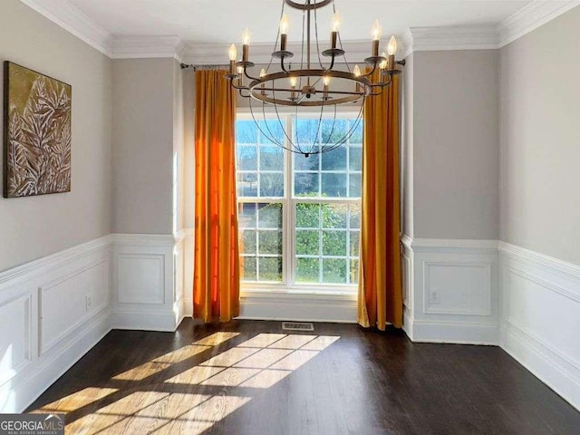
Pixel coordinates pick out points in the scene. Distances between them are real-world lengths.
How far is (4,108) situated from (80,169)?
918 millimetres

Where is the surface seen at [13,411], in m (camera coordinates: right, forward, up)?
(-1.64, 2.42, -1.15)

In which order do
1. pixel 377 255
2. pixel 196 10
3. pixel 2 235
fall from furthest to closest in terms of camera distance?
pixel 377 255 → pixel 196 10 → pixel 2 235

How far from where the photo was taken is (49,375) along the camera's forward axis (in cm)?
280

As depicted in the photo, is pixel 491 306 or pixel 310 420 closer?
pixel 310 420

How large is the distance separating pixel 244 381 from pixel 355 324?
4.87 feet

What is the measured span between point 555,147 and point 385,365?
198 centimetres

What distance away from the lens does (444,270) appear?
11.8ft

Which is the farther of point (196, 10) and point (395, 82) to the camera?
point (395, 82)

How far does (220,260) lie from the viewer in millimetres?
3949

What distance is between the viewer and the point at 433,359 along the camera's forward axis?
3266mm

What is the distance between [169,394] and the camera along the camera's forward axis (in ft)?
8.81

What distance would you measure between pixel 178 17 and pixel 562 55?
2811 mm

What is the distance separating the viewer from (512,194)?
10.9 ft

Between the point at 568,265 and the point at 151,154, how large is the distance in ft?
11.2

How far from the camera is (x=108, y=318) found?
3771mm

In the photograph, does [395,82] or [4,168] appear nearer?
[4,168]

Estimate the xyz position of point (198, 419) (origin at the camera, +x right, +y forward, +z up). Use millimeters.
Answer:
(-543, 2406, -1191)

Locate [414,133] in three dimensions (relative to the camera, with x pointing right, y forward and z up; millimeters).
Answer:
(1086, 3551, 731)

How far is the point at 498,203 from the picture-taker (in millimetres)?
3533

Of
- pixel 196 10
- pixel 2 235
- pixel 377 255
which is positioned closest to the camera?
pixel 2 235

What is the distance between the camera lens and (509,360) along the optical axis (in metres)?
3.26

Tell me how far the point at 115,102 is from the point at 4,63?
4.74 ft
